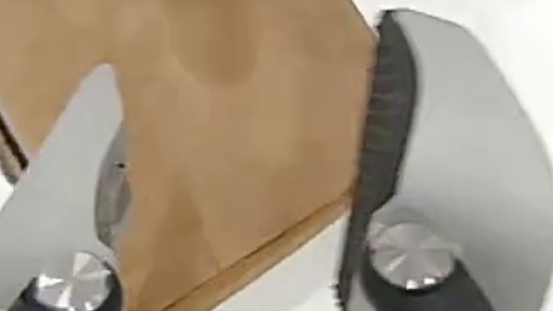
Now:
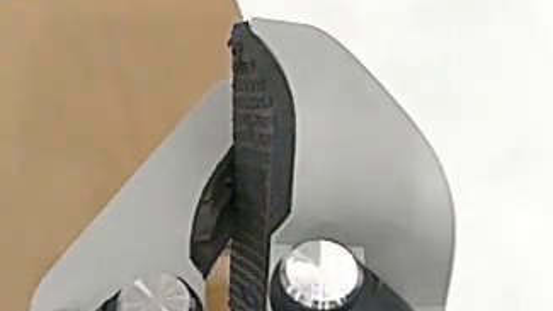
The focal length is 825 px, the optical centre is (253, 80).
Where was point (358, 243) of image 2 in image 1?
moved
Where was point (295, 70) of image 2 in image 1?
moved
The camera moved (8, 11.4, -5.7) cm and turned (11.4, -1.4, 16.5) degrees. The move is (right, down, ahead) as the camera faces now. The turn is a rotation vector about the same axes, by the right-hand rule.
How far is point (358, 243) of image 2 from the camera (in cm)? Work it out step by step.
In image 1: it moved, so can't triangulate
Depth ≈ 9.2 cm
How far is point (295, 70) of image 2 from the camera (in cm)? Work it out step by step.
In image 1: it moved, so can't triangulate
Depth ≈ 10.6 cm
